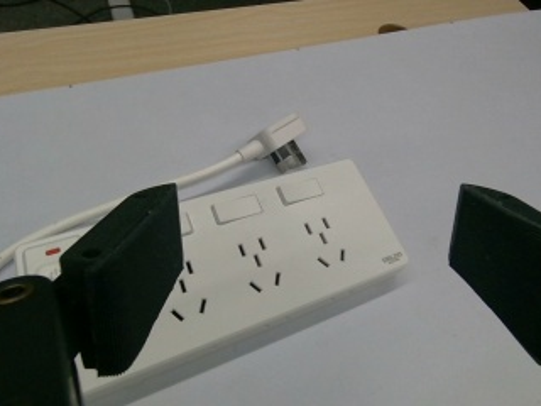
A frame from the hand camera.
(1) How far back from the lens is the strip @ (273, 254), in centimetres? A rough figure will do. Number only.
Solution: 22
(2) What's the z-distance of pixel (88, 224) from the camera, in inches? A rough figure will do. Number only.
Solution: 9
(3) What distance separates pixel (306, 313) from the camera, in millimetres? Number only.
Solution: 227
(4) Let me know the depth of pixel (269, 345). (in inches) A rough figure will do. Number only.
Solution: 8
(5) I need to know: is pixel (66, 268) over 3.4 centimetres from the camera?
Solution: Yes
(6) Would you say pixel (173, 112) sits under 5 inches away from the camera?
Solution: No
